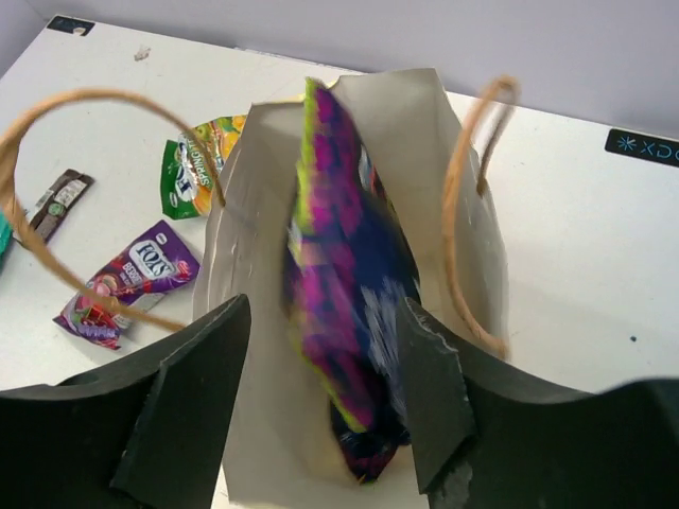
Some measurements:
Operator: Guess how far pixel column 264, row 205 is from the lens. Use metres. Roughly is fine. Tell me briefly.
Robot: In this image, the depth of pixel column 264, row 205 is roughly 0.24 m.
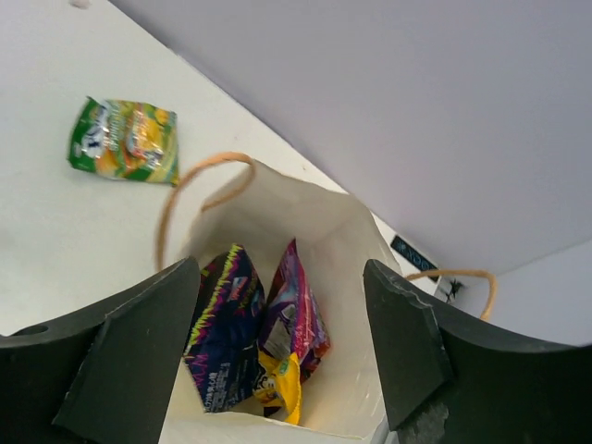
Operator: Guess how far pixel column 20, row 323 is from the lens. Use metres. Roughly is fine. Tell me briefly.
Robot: In this image, the depth of pixel column 20, row 323 is roughly 0.42 m.
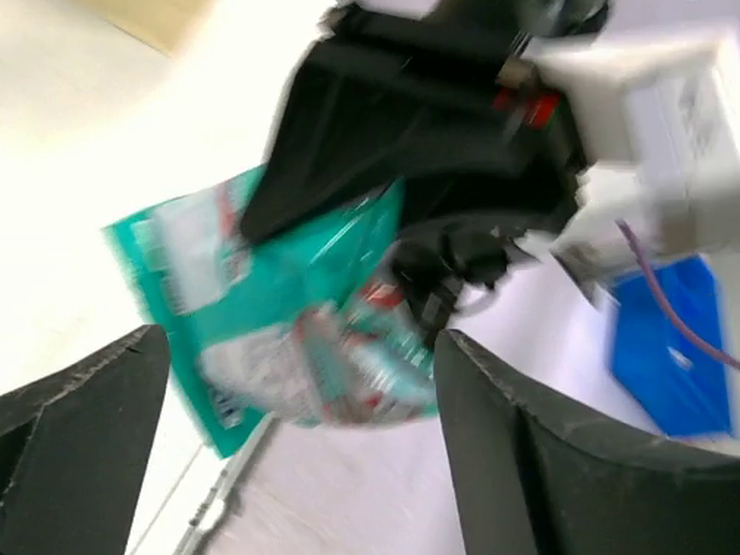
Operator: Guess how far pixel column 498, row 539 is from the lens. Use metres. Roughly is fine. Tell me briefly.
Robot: In this image, the depth of pixel column 498, row 539 is roughly 0.10 m.
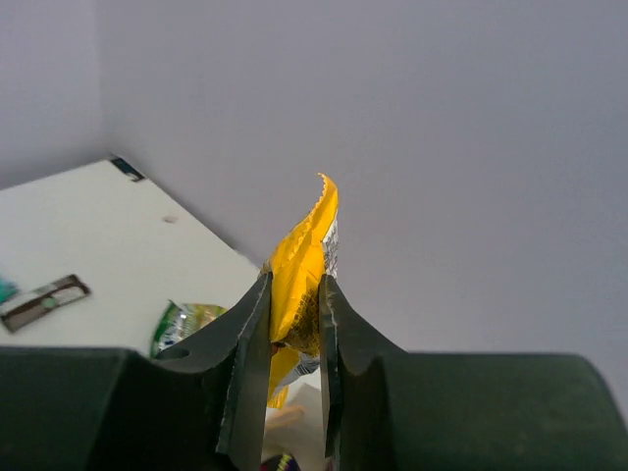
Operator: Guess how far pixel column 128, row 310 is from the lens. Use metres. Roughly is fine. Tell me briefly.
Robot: In this image, the depth of pixel column 128, row 310 is roughly 0.70 m.
